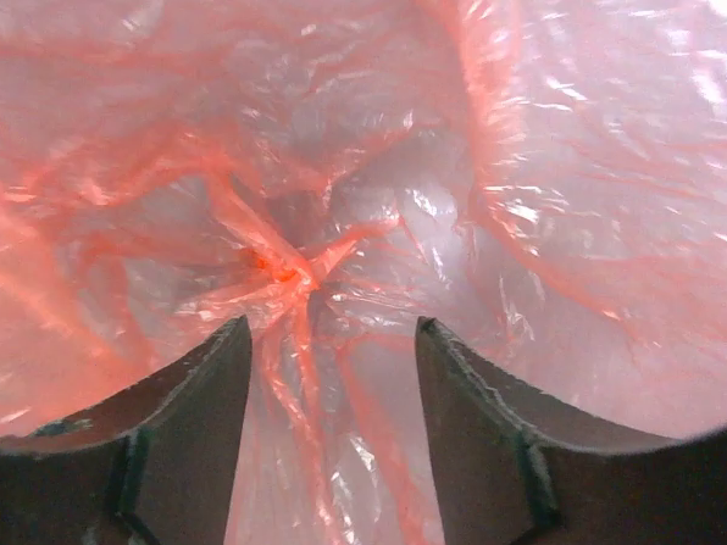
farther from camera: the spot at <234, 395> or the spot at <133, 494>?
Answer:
the spot at <234, 395>
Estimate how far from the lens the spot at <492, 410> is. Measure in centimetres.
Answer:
around 8.3cm
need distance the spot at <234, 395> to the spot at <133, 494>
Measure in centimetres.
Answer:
around 6.0cm
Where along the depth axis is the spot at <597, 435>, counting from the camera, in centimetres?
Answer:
around 7.0cm
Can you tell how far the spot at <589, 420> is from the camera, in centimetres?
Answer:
around 8.2cm
